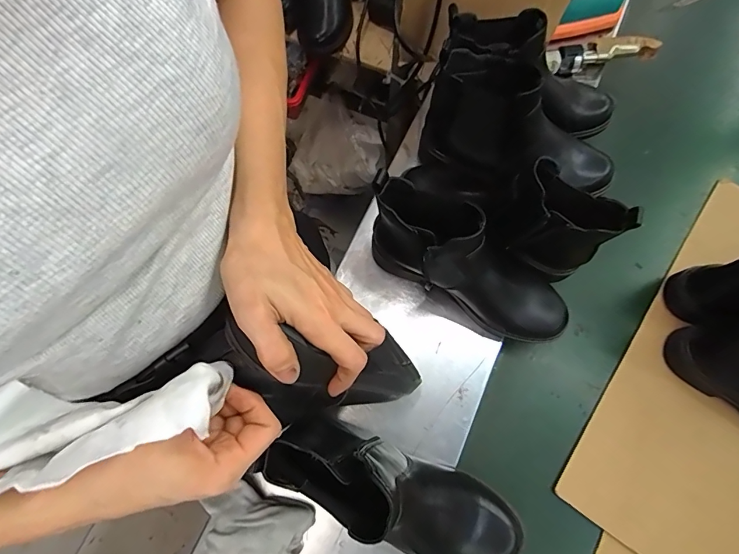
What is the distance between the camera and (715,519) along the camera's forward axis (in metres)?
0.50

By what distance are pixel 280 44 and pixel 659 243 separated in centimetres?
56.0

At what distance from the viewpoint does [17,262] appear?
155 mm

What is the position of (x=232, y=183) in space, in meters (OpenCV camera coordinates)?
(-0.092, -0.062, 0.278)

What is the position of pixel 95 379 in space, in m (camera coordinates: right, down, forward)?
(-0.172, 0.064, 0.261)

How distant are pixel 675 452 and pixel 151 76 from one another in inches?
26.03

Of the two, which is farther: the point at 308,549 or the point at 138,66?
the point at 308,549

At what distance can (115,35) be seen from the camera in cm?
15.4

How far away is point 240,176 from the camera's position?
0.907 feet

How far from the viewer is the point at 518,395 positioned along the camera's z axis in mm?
535

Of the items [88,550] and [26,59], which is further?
[88,550]

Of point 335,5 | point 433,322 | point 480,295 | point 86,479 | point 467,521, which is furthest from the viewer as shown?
point 335,5

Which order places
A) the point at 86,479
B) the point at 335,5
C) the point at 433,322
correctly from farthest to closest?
the point at 335,5 → the point at 433,322 → the point at 86,479

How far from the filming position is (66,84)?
0.15 m

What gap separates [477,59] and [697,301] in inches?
15.96

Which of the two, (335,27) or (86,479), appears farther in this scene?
(335,27)

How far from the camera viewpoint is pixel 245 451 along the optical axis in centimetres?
25.4

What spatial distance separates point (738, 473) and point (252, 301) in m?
0.63

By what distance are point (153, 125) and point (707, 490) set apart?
2.241ft

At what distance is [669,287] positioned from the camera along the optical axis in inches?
21.93

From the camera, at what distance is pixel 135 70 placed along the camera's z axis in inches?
6.32

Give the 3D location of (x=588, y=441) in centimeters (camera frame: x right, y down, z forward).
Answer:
(27.4, 20.5, 51.8)

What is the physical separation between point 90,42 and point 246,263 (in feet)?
0.45
